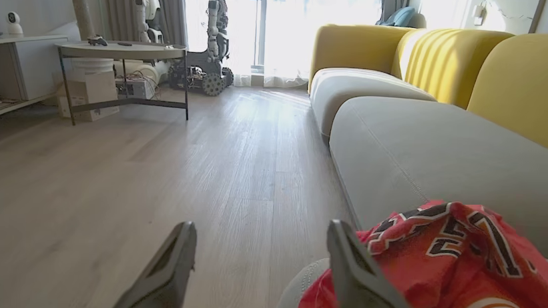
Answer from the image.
For the log: distance between the spot at pixel <327, 212> and the spot at pixel <484, 91>?
A) 0.41 metres
B) 0.90 metres
Answer: B) 0.90 metres
What's the distance to the spot at pixel <241, 35> from the camera position?
A) 7.76 metres
B) 0.98 metres
C) 3.89 metres
D) 1.95 metres
Answer: C) 3.89 metres
distance camera the spot at pixel <484, 91>
A) 0.33 metres
B) 3.20 metres
C) 0.70 metres
D) 1.50 metres
Answer: D) 1.50 metres
Distance of the spot at pixel <513, 249> from the lens?
A) 0.12 metres
B) 0.24 metres
Answer: B) 0.24 metres
What's the distance from my viewpoint to the spot at pixel <500, 63>?
A) 2.65 metres
B) 1.43 metres
Answer: B) 1.43 metres
